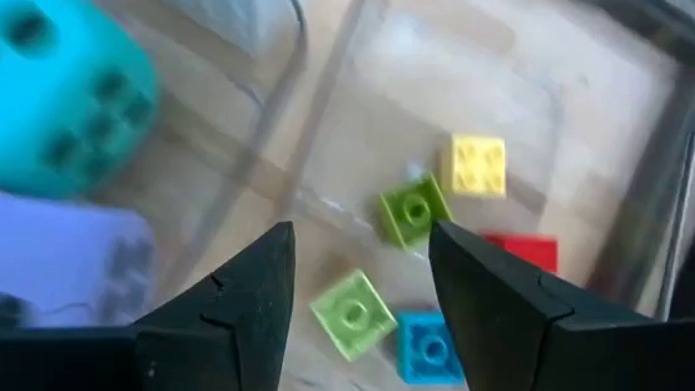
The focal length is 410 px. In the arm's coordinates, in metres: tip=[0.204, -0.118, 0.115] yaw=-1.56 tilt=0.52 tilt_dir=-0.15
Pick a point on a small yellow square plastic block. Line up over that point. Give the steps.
Small yellow square plastic block: pixel (475, 156)
Spot straight below the gripper: (329, 241)
Offset right in the picture: about 0.083 m
Offset up in the picture: about 0.049 m
Picture right, in the arm's axes = (cos(yaw), sin(yaw)) = (cos(-1.56), sin(-1.56)) = (0.011, -1.000)
Picture up, in the arm's axes = (-sin(yaw), cos(yaw)) = (1.000, 0.011)
Move = offset right * picture right + offset up * picture up = 0.083 * (0.011, -1.000) + 0.049 * (1.000, 0.011) = (0.050, -0.082) m
Target = tip + move = (0.204, -0.118) + (0.050, -0.082) = (0.254, -0.200) m
Length of the move = sqrt(0.050^2 + (-0.082)^2) = 0.096 m
Lined up before moving (within 0.02 m)? 0.096 >= 0.02, so no
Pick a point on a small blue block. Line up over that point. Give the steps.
Small blue block: pixel (430, 366)
Spot straight below the gripper: (329, 241)
Offset right in the picture: about 0.051 m
Offset up in the picture: about -0.065 m
Picture right, in the arm's axes = (cos(yaw), sin(yaw)) = (cos(-1.56), sin(-1.56)) = (0.011, -1.000)
Picture up, in the arm's axes = (-sin(yaw), cos(yaw)) = (1.000, 0.011)
Move = offset right * picture right + offset up * picture up = 0.051 * (0.011, -1.000) + (-0.065) * (1.000, 0.011) = (-0.064, -0.052) m
Target = tip + move = (0.204, -0.118) + (-0.064, -0.052) = (0.140, -0.170) m
Length of the move = sqrt((-0.064)^2 + (-0.052)^2) = 0.082 m
Lined up before moving (within 0.02 m)? 0.082 >= 0.02, so no
